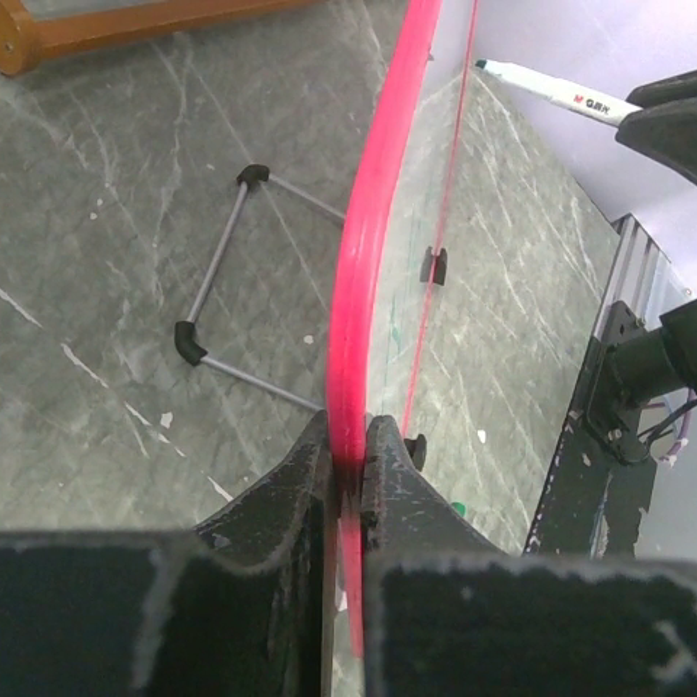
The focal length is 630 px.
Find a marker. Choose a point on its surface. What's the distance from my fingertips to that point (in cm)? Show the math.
Where the fingertips would meet: at (357, 426), depth ≈ 14.9 cm
Marker: at (575, 98), depth ≈ 24.8 cm
Forward = object depth − fingertip depth = 24.8 − 14.9 = 9.9 cm
Right of the fingertips ≈ 8.3 cm
Down from the fingertips ≈ -11.9 cm
Total distance = √(forward² + right² + down²) = √(9.9² + 8.3² + (-11.9)²) = 17.6 cm
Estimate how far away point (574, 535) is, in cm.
50.5
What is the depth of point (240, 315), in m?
0.38
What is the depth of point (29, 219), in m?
0.32
